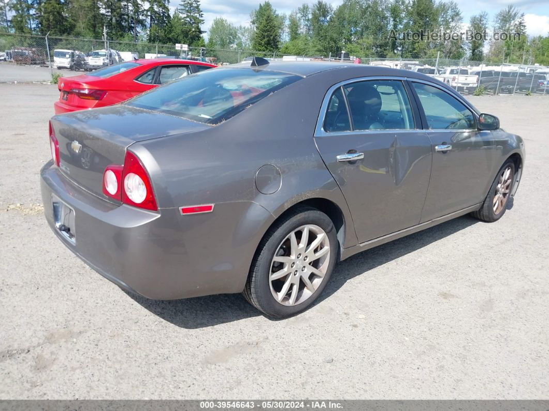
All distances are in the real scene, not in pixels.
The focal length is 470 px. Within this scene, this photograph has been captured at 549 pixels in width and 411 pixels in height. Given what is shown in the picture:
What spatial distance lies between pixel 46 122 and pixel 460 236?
8.92 m

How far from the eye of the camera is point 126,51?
2758 centimetres

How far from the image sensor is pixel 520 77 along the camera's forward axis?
33344mm

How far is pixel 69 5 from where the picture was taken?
77.3 meters

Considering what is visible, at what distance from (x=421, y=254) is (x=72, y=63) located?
29.1 meters

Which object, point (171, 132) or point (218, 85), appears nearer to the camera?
point (171, 132)

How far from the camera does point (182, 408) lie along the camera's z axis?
2.29 m

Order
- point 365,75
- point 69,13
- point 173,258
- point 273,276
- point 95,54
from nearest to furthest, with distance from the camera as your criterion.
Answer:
point 173,258 → point 273,276 → point 365,75 → point 95,54 → point 69,13

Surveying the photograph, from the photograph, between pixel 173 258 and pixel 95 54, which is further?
pixel 95 54

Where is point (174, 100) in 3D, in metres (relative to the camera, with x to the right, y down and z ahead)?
(-0.72, -0.76, 3.38)

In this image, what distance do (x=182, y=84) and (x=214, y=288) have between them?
5.84 feet

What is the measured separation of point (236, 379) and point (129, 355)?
0.63 m

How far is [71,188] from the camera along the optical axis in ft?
9.59

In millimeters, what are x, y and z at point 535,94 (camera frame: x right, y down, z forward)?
(18804, -8029, 33906)

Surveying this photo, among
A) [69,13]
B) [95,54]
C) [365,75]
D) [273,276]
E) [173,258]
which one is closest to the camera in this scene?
[173,258]

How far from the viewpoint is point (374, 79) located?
3625 millimetres

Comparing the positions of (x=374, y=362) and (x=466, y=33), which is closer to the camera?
(x=374, y=362)

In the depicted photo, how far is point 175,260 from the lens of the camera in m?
2.48

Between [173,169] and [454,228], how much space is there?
367cm

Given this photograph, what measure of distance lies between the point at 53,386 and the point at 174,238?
95 centimetres

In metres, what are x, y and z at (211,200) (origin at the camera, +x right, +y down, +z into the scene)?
(-0.33, -0.03, 2.50)

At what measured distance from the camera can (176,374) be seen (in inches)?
99.0

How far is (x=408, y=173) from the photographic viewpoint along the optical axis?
145 inches
